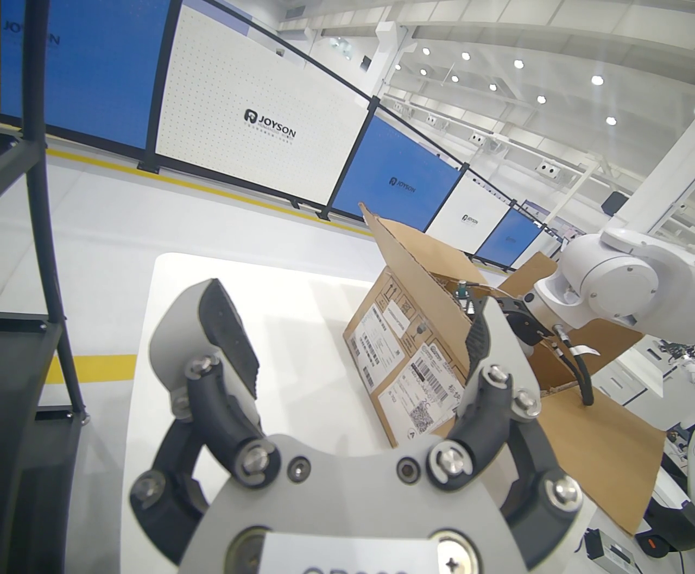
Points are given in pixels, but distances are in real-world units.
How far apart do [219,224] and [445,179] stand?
249.5 cm

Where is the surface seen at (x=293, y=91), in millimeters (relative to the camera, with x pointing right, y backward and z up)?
(-456, -1876, 1458)

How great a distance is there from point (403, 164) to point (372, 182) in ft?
1.194

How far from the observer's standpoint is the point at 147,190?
162.9 centimetres

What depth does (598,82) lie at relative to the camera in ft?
12.638

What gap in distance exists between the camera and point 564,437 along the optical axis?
22.8 centimetres

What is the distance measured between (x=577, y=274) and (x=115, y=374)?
1189 millimetres

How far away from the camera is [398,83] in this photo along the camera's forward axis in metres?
6.205

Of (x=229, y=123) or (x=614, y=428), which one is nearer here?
(x=614, y=428)

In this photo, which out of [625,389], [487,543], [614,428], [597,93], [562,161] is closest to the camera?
[487,543]

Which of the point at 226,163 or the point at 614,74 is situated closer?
the point at 226,163

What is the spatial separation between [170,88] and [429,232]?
9.737ft

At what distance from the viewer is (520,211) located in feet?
12.595

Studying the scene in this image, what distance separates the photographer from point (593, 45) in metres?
3.400

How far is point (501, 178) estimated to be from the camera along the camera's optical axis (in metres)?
5.707

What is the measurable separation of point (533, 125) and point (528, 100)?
1.702 ft

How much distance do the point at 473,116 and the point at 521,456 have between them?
7442 millimetres

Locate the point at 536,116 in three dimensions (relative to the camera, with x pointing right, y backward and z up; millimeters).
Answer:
(3905, -5283, 3656)

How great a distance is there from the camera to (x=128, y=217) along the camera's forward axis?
4.483 ft

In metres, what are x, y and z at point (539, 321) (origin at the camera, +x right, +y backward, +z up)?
(0.250, -0.344, -0.047)

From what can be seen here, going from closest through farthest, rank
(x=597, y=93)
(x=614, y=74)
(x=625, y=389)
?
(x=625, y=389) → (x=614, y=74) → (x=597, y=93)

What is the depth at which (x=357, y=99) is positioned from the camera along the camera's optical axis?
2.207m

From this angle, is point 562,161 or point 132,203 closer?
point 132,203
